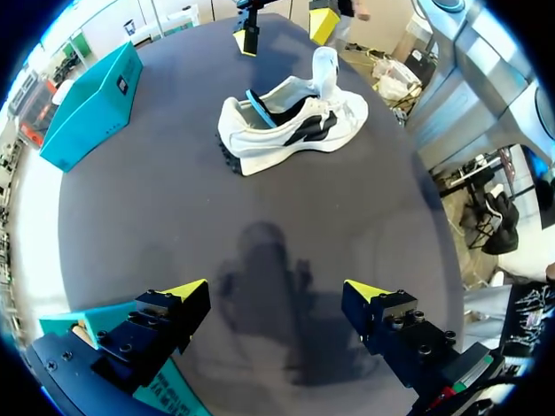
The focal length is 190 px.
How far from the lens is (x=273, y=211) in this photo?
287mm

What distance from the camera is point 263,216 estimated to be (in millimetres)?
284

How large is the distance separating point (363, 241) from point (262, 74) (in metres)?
0.43

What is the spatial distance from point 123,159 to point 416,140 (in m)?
0.95

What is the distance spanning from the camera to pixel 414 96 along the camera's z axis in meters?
1.37

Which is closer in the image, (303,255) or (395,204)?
(303,255)

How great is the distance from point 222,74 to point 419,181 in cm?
53.3

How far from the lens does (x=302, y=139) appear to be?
27.4 cm

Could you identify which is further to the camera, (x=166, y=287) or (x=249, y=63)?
(x=249, y=63)

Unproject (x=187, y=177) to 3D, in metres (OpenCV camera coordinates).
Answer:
(-0.154, -0.053, 0.293)

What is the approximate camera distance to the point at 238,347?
0.23 metres

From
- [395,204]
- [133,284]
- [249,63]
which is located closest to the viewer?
[133,284]

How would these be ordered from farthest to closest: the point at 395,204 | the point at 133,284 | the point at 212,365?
the point at 395,204, the point at 133,284, the point at 212,365

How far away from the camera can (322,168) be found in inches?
12.28

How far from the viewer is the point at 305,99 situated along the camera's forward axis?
26.7 centimetres

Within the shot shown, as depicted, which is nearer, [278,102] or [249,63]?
[278,102]

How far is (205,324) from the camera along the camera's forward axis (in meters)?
0.23

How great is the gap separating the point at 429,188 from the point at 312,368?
0.43 m

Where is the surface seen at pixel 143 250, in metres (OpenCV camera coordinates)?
(-0.229, 0.072, 0.254)

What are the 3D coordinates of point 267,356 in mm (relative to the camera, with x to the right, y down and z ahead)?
(-16, 230, 224)

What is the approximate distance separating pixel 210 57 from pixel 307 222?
0.55m

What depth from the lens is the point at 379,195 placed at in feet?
1.00

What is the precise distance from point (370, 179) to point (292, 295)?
242 mm
